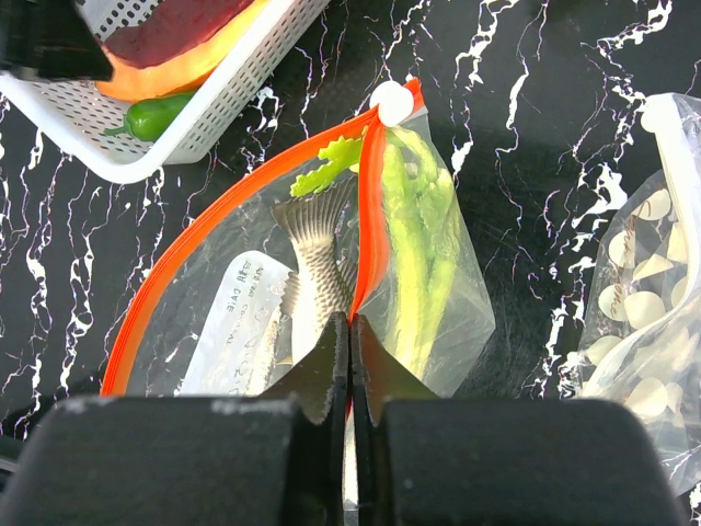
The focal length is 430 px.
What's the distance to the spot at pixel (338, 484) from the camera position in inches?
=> 2.6in.
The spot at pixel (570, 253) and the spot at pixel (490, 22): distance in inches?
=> 8.4in.
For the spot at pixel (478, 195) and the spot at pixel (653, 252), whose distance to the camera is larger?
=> The spot at pixel (478, 195).
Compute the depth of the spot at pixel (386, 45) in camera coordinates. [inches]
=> 15.2in.
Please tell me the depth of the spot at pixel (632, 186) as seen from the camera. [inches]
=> 13.7in.
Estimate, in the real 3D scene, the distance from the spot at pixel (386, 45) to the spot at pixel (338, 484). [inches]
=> 15.7in.
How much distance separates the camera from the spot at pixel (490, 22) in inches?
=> 14.6in.
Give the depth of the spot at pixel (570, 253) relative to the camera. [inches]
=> 14.0in.
